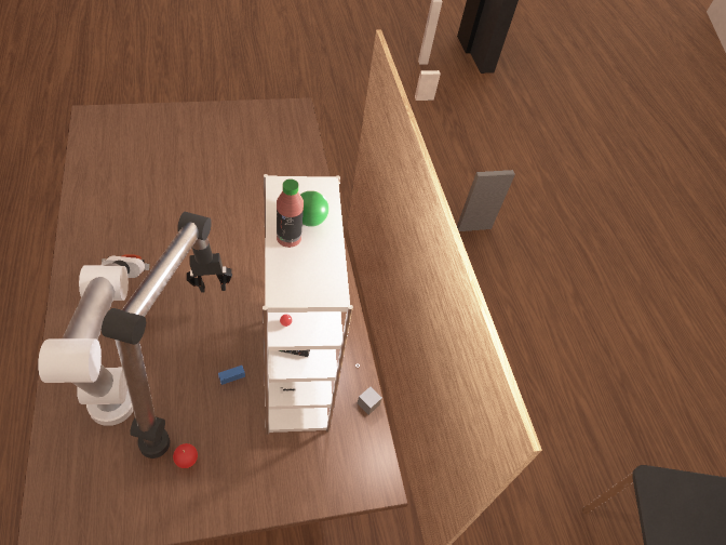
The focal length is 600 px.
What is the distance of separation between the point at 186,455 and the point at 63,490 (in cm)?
30.2

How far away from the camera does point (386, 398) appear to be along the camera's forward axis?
8.636 ft

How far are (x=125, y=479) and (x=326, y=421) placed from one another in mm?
522

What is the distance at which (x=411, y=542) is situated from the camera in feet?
7.50

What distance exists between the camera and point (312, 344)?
49.72 inches

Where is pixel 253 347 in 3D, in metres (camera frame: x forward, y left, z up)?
(1.753, 0.320, -0.219)

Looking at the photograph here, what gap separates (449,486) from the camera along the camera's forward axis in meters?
1.94

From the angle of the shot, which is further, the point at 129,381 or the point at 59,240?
the point at 59,240

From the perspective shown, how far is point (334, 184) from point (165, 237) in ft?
2.77

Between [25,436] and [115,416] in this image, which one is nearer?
[115,416]

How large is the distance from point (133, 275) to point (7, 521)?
1.19m

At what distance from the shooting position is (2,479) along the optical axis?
224.2 cm

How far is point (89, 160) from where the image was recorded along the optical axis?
6.959 feet

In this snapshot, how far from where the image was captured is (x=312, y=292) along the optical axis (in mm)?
1165

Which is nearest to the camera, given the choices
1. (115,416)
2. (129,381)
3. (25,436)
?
(129,381)

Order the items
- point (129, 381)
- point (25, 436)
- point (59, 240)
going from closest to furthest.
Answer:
point (129, 381), point (59, 240), point (25, 436)

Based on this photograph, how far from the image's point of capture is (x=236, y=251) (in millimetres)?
1956

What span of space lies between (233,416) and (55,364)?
526 millimetres

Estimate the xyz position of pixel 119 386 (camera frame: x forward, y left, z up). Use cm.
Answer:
(147.5, 60.0, -28.0)

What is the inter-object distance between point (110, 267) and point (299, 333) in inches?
23.34

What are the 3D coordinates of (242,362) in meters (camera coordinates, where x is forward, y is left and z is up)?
(1.719, 0.345, -0.258)

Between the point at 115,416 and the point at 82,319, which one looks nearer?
the point at 82,319

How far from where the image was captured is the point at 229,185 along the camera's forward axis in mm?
2129
